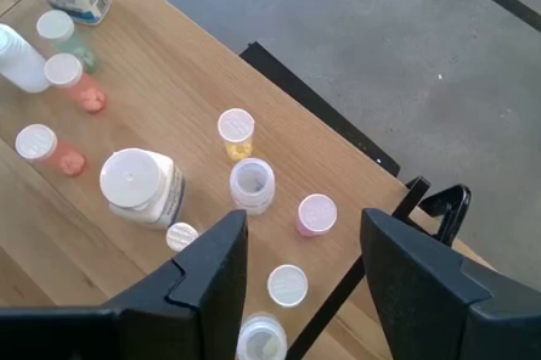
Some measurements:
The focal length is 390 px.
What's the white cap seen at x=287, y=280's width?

31 millimeters wide.

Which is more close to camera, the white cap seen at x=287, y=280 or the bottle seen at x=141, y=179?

It's the bottle.

